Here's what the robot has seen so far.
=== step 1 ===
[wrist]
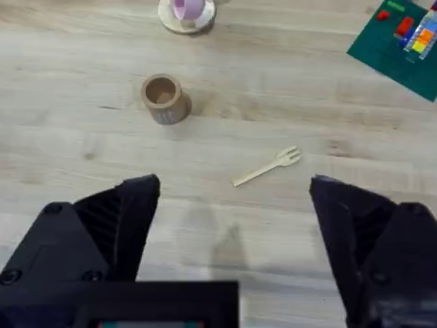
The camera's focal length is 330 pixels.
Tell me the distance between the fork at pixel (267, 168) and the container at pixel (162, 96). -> About 0.194 m, straight-line.
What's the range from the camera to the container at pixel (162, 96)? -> The depth is 0.514 m.
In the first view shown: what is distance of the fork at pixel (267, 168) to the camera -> The depth is 0.492 m.
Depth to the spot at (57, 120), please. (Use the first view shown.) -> Close to 0.539 m.
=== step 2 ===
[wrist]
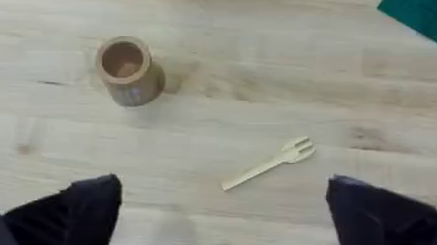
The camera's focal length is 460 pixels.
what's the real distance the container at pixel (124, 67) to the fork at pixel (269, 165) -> Roughly 0.195 m.
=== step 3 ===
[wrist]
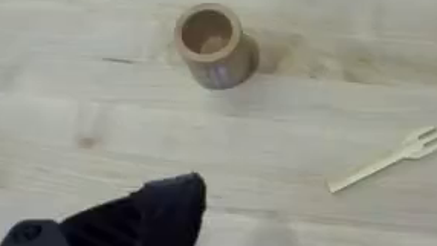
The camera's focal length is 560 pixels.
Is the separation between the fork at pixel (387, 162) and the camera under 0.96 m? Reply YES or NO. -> YES
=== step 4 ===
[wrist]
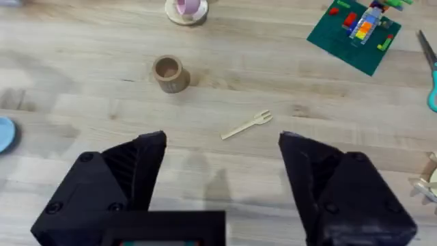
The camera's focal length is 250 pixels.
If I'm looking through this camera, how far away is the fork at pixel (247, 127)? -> The camera is 0.495 m from the fork at pixel (247, 127).
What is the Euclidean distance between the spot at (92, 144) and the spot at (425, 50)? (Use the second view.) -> That's roughly 0.406 m.
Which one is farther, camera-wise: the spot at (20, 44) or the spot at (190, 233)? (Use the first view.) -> I'd go with the spot at (20, 44).
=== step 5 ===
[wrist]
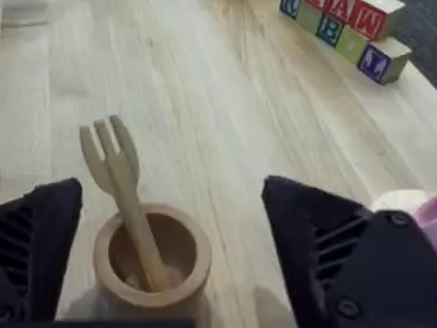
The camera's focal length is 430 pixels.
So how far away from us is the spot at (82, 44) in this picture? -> The spot at (82, 44) sits about 0.412 m away.
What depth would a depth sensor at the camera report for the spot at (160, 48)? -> About 0.425 m from the camera.
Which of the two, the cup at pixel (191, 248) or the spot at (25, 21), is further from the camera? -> Looks like the spot at (25, 21).
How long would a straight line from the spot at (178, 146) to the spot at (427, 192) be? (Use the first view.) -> I'd say 0.375 m.
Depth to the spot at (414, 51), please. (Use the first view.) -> Close to 0.470 m.
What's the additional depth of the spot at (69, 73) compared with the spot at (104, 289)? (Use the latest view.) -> 0.179 m farther.
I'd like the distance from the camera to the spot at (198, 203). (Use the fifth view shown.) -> Roughly 0.306 m.
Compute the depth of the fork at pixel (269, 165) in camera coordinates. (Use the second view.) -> Close to 0.493 m.
